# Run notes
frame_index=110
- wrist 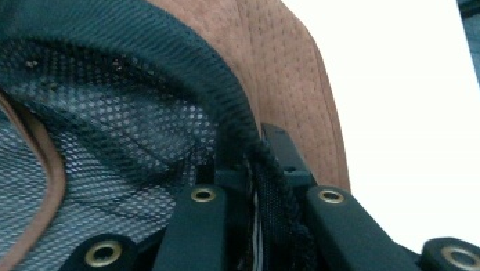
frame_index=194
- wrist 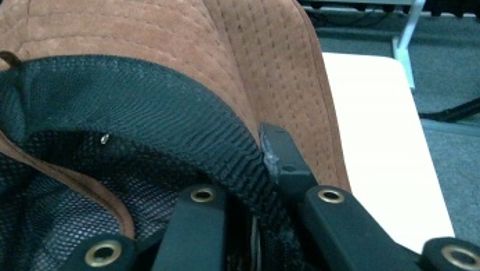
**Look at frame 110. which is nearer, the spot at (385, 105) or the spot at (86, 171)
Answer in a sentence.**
Between the spot at (385, 105) and the spot at (86, 171), the one more in the foreground is the spot at (86, 171).

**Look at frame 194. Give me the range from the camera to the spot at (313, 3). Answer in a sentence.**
The z-distance from the camera to the spot at (313, 3) is 204.6 cm.

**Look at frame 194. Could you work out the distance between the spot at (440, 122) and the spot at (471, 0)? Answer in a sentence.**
The distance separating the spot at (440, 122) and the spot at (471, 0) is roughly 108.6 cm.

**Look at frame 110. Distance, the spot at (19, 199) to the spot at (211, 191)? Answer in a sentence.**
The Euclidean distance from the spot at (19, 199) to the spot at (211, 191) measures 11.8 cm.

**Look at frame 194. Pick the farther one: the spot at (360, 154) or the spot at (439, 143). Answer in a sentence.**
Between the spot at (360, 154) and the spot at (439, 143), the greater distance from the camera belongs to the spot at (439, 143).

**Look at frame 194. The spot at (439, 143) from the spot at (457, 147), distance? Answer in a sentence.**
The distance separating the spot at (439, 143) and the spot at (457, 147) is roughly 5.7 cm.

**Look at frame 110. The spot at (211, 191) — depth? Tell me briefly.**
The spot at (211, 191) sits 7.6 cm from the camera.

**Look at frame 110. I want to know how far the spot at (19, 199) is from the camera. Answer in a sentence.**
The distance from the camera to the spot at (19, 199) comes out to 13.8 cm.

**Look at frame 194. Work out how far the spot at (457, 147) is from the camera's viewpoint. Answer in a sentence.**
Seen from the camera, the spot at (457, 147) lies at a depth of 114.9 cm.

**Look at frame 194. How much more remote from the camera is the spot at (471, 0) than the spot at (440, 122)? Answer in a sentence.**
Seen from the camera, the spot at (471, 0) lies further off than the spot at (440, 122) by about 59.2 cm.

